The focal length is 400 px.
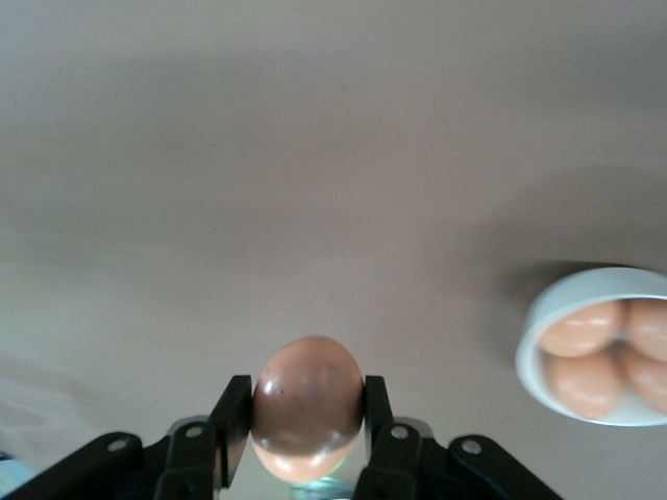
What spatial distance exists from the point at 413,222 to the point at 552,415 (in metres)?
0.228

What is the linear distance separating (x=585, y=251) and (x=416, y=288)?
0.120m

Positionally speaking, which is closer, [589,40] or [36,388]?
[589,40]

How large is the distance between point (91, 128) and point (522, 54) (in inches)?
12.49

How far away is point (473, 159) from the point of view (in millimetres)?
254

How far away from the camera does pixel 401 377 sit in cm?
38.4

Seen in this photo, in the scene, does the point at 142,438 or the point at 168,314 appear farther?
the point at 142,438

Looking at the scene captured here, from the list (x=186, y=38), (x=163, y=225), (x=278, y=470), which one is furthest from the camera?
(x=163, y=225)

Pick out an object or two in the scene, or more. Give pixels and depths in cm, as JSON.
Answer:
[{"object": "white bowl", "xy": [552, 311], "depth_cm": 24.9}, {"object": "light orange-brown egg", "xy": [306, 406], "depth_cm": 14.0}]

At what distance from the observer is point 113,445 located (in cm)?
10.6

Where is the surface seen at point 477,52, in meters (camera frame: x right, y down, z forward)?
(0.079, -0.111, 0.222)

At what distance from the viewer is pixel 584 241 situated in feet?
0.865

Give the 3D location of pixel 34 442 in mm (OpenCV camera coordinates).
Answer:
(-573, 363, 761)

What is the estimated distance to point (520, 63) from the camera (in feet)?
0.720

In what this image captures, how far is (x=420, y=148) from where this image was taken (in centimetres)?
26.0

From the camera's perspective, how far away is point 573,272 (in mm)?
278

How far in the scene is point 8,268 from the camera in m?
0.464

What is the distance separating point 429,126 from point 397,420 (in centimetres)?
18.7
